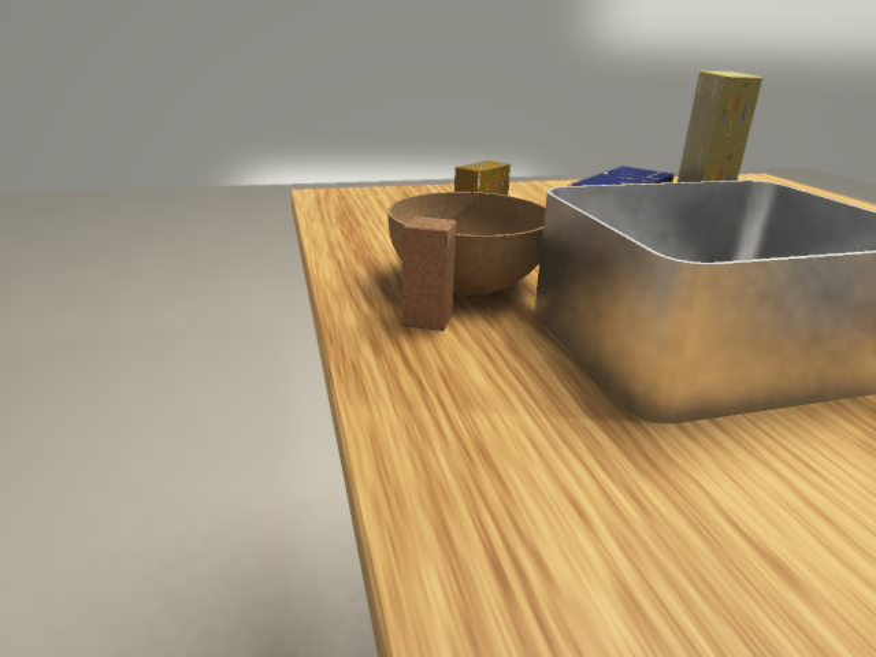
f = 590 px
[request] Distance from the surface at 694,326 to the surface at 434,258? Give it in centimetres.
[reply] 17
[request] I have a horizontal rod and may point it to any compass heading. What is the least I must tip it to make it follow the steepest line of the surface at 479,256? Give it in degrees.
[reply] 82
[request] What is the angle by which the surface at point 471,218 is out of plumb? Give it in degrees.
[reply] 16
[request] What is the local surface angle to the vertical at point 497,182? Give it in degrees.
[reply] 0
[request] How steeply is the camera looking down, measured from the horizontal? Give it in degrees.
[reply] 26
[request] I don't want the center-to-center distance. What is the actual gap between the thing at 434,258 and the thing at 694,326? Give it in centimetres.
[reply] 6
